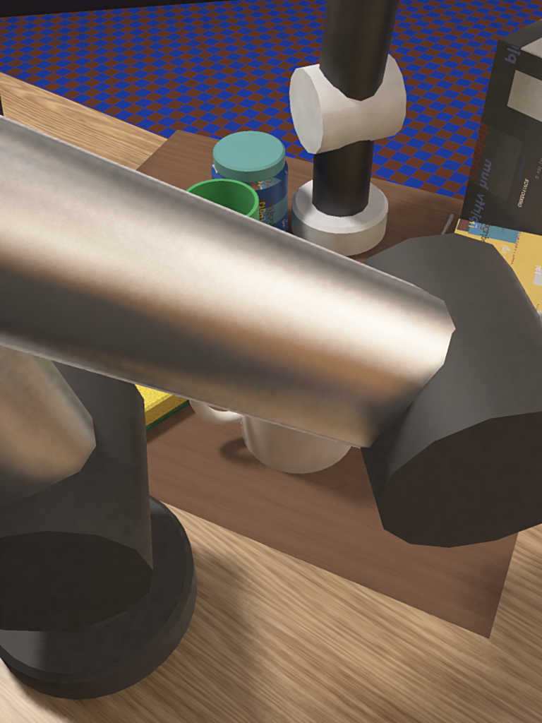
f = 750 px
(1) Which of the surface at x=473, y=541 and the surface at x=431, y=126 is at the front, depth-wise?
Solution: the surface at x=473, y=541
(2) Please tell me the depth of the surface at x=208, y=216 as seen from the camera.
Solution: approximately 274 mm
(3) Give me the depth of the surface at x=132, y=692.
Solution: approximately 450 mm
